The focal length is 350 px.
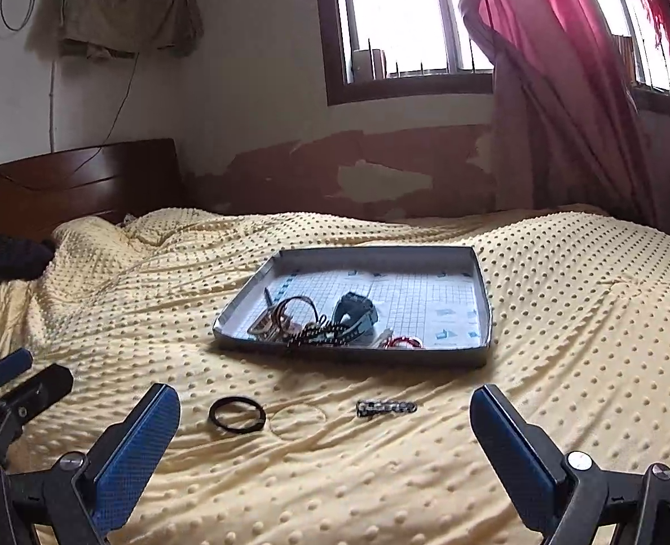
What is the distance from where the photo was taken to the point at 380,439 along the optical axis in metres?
0.271

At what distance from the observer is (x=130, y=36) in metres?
1.119

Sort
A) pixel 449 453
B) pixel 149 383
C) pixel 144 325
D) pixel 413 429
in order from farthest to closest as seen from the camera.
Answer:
pixel 144 325 → pixel 149 383 → pixel 413 429 → pixel 449 453

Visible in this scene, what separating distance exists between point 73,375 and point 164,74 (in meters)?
1.717

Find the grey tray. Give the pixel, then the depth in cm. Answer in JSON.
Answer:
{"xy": [477, 353], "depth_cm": 33.9}

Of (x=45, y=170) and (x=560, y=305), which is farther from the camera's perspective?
(x=45, y=170)

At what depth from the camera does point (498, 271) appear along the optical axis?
0.492 metres

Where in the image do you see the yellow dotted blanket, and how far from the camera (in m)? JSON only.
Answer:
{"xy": [387, 517], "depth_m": 0.187}

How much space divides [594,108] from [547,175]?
0.304 m

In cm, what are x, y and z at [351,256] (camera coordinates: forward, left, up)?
(59.9, -2.8, 2.7)

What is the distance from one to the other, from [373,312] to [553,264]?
30.4 cm

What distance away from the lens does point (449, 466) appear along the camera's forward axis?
220 mm

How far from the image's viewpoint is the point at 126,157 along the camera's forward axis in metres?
1.318

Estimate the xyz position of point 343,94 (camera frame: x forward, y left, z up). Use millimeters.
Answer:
(1238, -38, 699)

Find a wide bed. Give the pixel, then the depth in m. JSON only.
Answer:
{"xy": [387, 488], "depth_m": 0.211}

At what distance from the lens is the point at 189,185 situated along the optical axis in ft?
5.549

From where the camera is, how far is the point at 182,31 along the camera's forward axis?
1.336 metres

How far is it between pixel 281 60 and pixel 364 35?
373mm

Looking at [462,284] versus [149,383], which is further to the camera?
[462,284]

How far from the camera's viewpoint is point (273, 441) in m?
0.282
